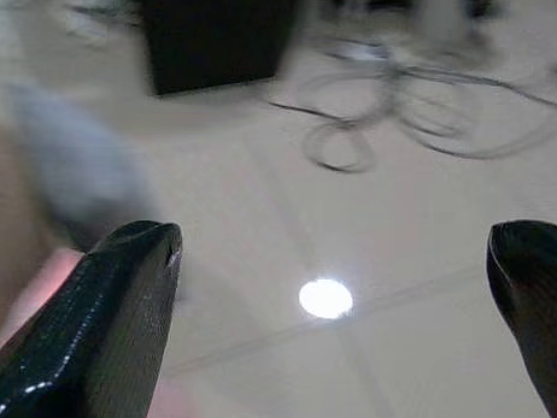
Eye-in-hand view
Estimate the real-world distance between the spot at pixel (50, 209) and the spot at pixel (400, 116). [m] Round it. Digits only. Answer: 0.92
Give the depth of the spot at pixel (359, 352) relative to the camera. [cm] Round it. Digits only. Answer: 87
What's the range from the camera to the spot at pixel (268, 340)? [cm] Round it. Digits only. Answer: 88
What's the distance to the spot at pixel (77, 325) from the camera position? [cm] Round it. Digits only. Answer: 6
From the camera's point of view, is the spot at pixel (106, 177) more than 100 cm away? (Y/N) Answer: N
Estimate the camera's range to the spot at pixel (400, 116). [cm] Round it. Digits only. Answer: 129
